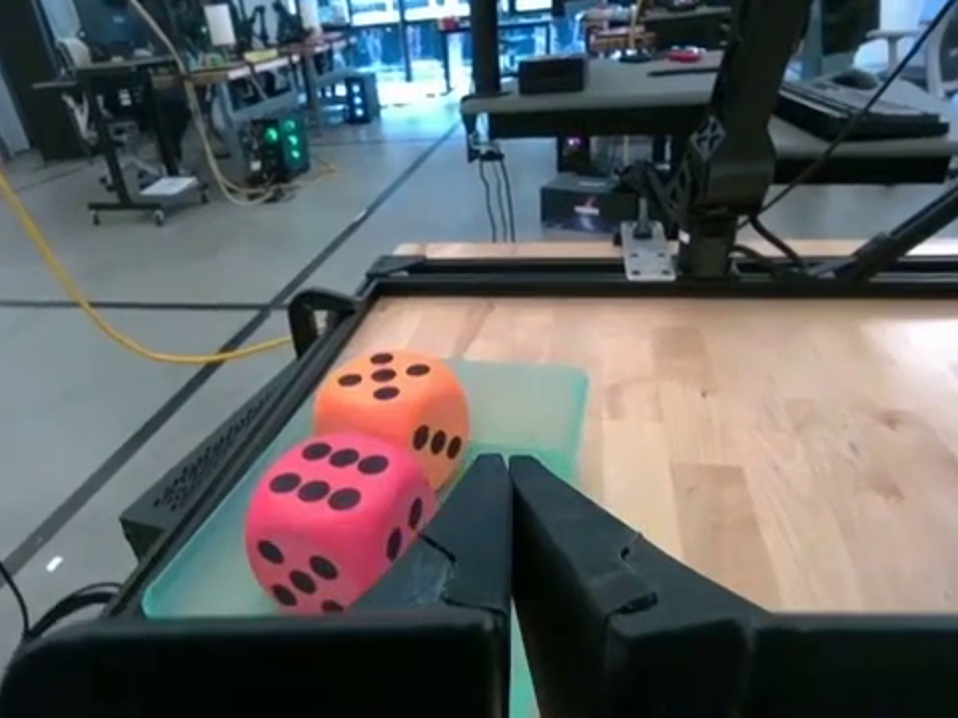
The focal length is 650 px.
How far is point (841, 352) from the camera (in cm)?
55.3
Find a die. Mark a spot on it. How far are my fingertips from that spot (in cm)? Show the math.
Where the fingertips would meet: at (506, 478), depth ~ 11.0 cm
Die: at (342, 509), depth ~ 31.0 cm
Ahead = object depth - fingertip depth = 31.0 - 11.0 = 20.0 cm
Right of the fingertips ~ -6.0 cm
Down from the fingertips ~ 5.0 cm
Distance = sqrt(ahead**2 + right**2 + down**2) = sqrt(20.0**2 + (-6.0)**2 + 5.0**2) = 21.5 cm
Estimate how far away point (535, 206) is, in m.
3.58
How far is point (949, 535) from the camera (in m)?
0.37
